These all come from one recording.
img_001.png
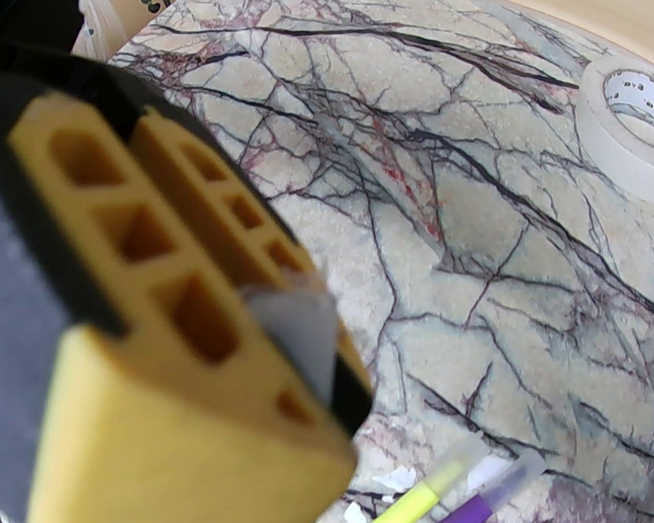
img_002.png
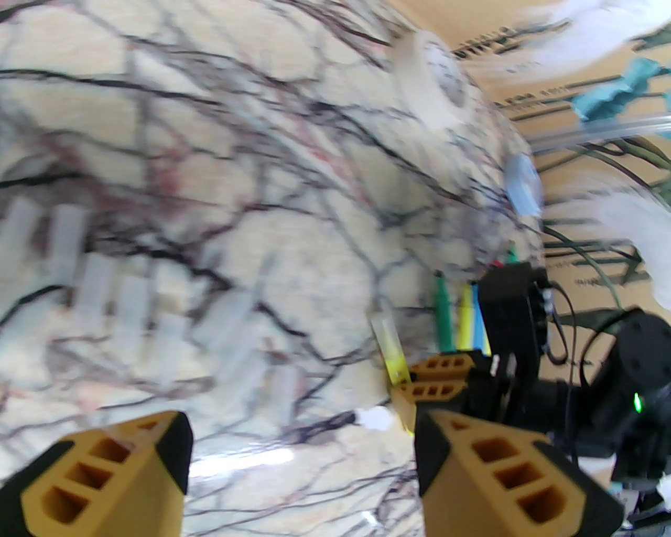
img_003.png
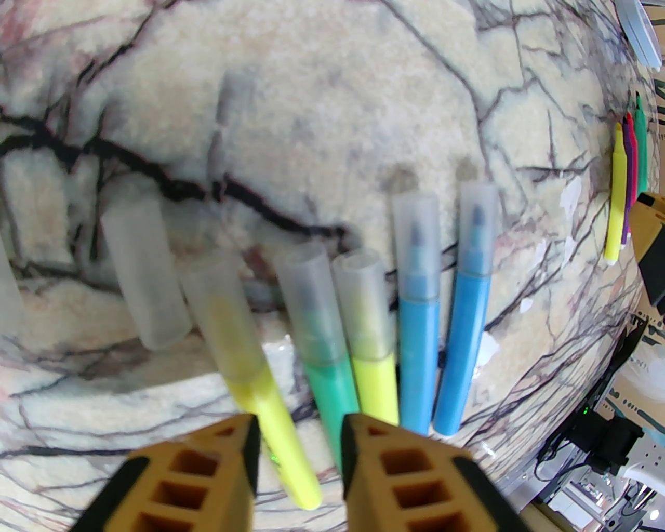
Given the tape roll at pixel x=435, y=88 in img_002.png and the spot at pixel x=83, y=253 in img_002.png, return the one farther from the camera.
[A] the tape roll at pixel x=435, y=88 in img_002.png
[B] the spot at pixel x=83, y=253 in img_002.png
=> A
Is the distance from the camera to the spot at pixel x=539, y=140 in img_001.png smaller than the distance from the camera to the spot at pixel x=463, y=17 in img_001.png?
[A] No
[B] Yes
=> B
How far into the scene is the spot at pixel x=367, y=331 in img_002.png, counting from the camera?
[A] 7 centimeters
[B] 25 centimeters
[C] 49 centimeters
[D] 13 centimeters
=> B
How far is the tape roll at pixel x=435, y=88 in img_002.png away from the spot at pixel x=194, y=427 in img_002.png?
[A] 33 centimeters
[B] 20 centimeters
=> A
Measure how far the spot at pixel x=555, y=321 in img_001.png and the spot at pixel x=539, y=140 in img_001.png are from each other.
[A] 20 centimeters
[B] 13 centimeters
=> B
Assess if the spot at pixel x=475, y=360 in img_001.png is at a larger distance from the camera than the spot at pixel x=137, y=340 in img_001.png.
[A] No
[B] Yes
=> B
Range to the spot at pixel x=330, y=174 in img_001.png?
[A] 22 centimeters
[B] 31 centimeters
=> B
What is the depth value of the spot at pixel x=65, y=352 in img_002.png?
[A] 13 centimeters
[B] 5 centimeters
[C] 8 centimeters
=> A
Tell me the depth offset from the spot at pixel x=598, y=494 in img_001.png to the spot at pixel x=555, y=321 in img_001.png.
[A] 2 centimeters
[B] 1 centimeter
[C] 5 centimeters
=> C
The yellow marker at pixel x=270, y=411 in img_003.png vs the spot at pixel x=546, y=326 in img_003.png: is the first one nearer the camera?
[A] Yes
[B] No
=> A
